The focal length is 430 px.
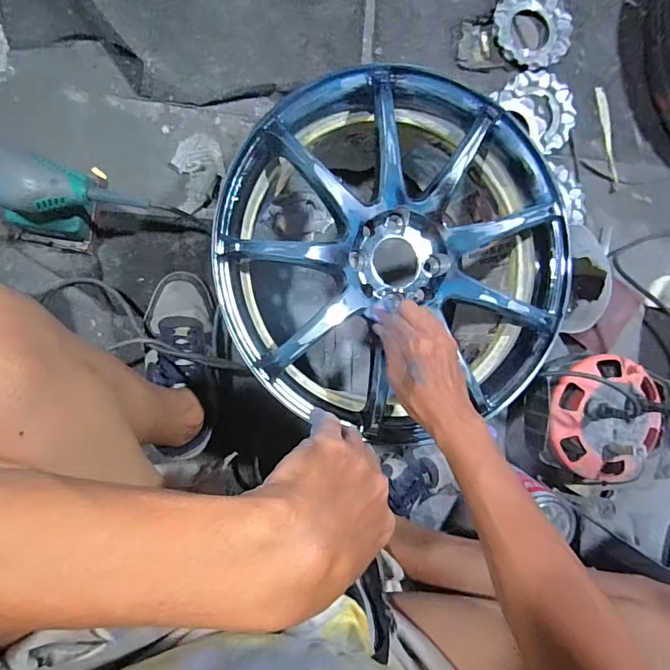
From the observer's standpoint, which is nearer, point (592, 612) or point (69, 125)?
point (592, 612)

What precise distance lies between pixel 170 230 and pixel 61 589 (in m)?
0.564

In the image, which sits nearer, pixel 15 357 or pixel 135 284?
pixel 15 357

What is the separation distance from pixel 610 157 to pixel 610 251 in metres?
0.167

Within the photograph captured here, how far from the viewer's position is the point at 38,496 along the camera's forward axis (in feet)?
0.557

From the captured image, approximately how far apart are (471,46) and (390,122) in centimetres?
36.6

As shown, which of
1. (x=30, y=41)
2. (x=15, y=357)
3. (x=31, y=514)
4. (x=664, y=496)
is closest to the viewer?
(x=31, y=514)

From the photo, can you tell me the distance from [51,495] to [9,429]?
4.9 cm

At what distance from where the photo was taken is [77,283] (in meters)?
0.617

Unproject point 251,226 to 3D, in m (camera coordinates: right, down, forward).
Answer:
(-0.099, -0.128, 0.511)

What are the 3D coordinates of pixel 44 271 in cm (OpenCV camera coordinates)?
(-41.9, -9.2, 61.2)

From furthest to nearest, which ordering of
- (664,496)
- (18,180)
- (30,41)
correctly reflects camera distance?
(664,496)
(30,41)
(18,180)

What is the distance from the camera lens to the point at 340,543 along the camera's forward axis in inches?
7.94

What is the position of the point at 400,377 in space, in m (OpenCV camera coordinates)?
(0.069, 0.046, 0.462)

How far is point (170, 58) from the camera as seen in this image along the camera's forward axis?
0.639 meters

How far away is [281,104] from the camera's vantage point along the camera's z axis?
478 millimetres

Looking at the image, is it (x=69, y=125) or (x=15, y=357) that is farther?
(x=69, y=125)

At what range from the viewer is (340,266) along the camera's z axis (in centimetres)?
51.1

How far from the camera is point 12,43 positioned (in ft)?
1.979

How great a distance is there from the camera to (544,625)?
32.7 centimetres

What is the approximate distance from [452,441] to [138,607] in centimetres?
31.6

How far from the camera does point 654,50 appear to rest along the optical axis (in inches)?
29.39

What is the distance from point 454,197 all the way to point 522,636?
0.568 metres
